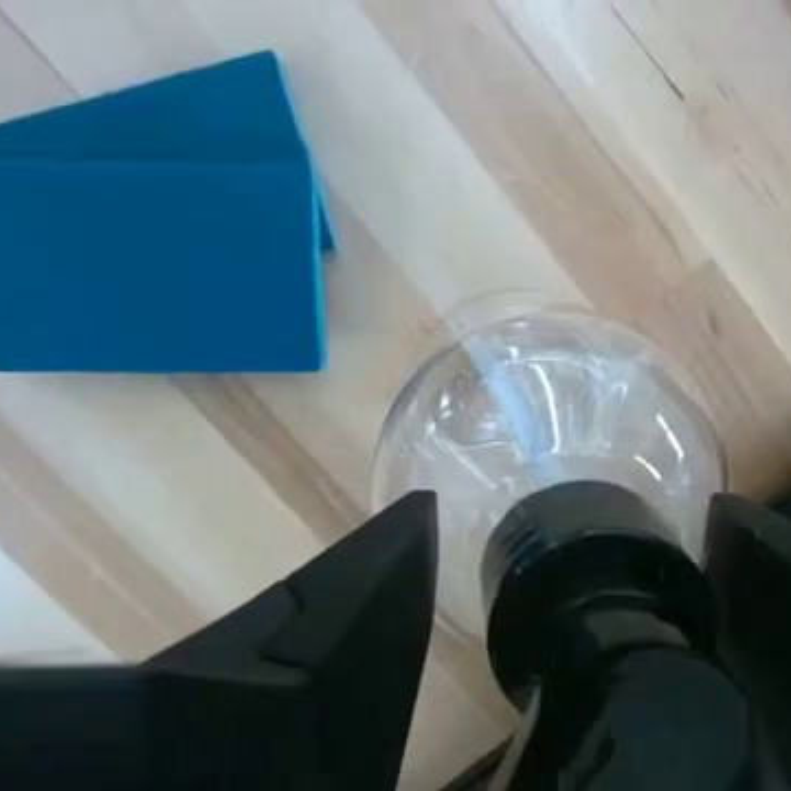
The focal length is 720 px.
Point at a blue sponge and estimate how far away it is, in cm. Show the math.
Position in the image: (141, 227)
Opposite edges: (115, 92), (168, 371)
Size in the image = sqrt((168 - 115)^2 + (371 - 92)^2) = 284 px
True size: about 8.9 cm
Distance from the camera = focal length * true size / size in the image = 720 * 8.9 / 284 = 22.6 cm
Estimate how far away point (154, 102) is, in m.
0.22
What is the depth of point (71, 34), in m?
0.23
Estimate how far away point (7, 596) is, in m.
0.27
